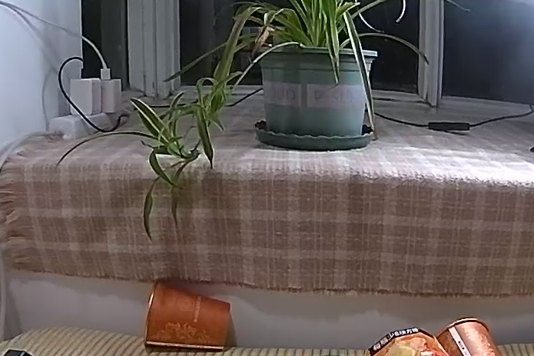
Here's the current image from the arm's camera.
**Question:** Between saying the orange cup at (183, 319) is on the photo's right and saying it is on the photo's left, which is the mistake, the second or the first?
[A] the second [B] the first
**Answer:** B

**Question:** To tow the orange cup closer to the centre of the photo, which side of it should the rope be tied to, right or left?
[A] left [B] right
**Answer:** B

